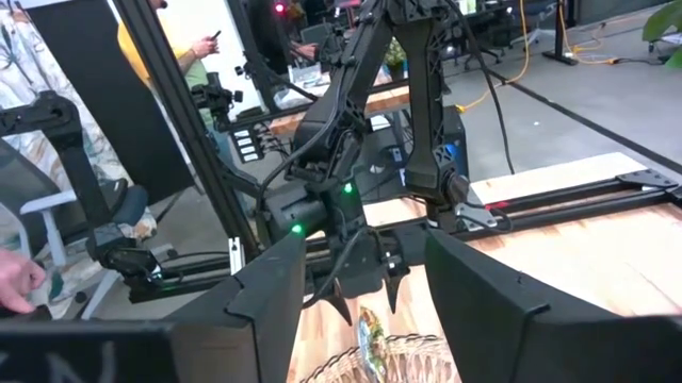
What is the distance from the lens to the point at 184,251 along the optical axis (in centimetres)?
253.5

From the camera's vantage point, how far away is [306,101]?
1.78 meters

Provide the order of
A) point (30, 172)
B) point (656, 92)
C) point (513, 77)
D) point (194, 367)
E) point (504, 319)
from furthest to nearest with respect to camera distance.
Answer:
point (513, 77) → point (656, 92) → point (30, 172) → point (504, 319) → point (194, 367)

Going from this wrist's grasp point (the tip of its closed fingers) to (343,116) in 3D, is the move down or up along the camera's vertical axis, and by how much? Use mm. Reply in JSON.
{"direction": "up", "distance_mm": 99}

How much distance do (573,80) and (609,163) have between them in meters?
3.34

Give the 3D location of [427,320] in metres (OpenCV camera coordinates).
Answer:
(0.127, 0.189, 0.495)

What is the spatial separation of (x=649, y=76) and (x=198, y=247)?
398.0cm

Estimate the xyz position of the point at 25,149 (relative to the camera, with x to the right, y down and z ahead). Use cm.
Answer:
(-180.3, -22.5, 197.6)

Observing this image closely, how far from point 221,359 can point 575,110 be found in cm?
343.8

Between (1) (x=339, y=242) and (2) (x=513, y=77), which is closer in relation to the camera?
(1) (x=339, y=242)

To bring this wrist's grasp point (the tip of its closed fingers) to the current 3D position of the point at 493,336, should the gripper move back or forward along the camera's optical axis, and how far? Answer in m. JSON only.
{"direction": "back", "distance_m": 0.040}

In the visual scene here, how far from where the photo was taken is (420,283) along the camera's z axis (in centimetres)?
56.1

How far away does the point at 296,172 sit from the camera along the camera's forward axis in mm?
392

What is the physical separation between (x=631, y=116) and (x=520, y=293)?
10.661 ft

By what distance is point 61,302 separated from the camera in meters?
2.20

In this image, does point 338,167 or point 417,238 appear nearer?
point 338,167

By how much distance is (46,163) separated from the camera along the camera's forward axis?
2093mm

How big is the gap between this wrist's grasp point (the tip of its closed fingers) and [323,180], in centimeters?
27.0

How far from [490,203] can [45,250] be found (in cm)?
244.4

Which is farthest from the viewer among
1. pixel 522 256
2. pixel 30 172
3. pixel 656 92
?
pixel 656 92

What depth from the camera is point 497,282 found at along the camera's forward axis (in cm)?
7.1

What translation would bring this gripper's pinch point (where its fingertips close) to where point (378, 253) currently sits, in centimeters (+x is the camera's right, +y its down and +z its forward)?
(3.5, 5.7, 29.4)

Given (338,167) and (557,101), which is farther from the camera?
(557,101)

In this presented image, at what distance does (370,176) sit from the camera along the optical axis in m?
2.36

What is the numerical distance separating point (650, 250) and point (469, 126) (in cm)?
275.3

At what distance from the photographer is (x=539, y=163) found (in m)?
2.29

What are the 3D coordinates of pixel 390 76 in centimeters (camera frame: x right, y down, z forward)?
(23.0, -50.4, 155.4)
